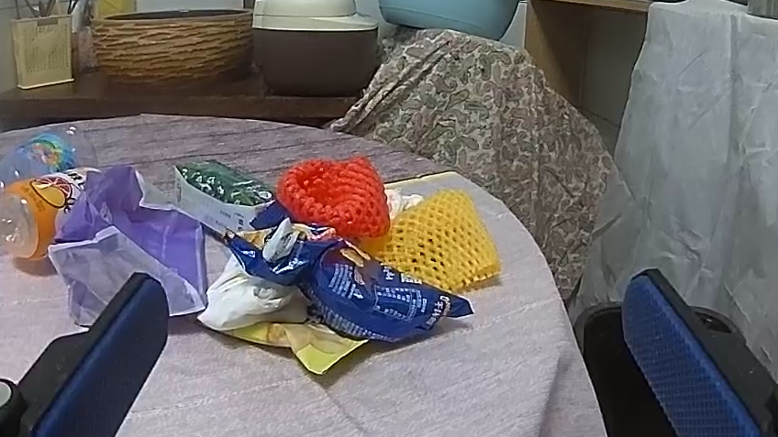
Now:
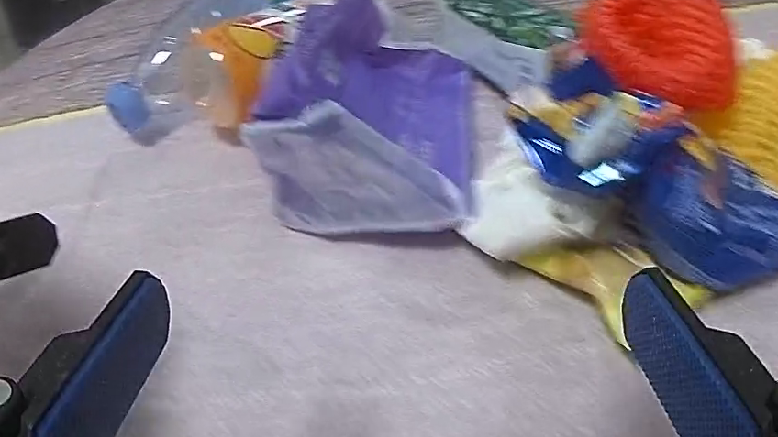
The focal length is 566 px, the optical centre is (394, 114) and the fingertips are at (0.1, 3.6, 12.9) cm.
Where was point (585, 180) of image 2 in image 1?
[274, 271]
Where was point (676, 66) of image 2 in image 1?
[338, 208]
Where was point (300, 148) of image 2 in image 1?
[92, 260]
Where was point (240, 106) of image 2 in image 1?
[40, 241]
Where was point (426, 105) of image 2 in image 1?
[171, 249]
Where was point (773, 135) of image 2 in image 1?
[423, 252]
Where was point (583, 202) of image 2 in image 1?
[276, 288]
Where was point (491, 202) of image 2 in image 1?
[218, 297]
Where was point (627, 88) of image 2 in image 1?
[303, 221]
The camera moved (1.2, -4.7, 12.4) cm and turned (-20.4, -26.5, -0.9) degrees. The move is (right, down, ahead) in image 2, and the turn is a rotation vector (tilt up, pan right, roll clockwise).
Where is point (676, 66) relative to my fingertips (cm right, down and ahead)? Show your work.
Same point in image 1: (338, 208)
Lens distortion: too large to triangulate
Estimated depth ≈ 21.5 cm
Right of the camera ≈ 11.8 cm
Down from the camera ≈ -2.0 cm
Offset = (right, down, depth) - fingertips = (11.8, -2.0, 21.5) - (0.1, 3.6, 12.9) = (11.7, -5.6, 8.6) cm
Is that point where the fingertips would close? no
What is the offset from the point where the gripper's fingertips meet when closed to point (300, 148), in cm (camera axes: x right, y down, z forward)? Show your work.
Same point in image 1: (92, 260)
Lens distortion: too large to triangulate
Estimated depth ≈ 23.0 cm
Right of the camera = (x - centre x) × depth / focal length = (300 - 394) × 23.0 / 566 = -3.8 cm
Down from the camera = (y - centre y) × depth / focal length = (148 - 114) × 23.0 / 566 = 1.4 cm
Offset = (right, down, depth) - fingertips = (-3.8, 1.4, 23.0) - (0.1, 3.6, 12.9) = (-3.9, -2.2, 10.1) cm
Is that point where the fingertips would close? no
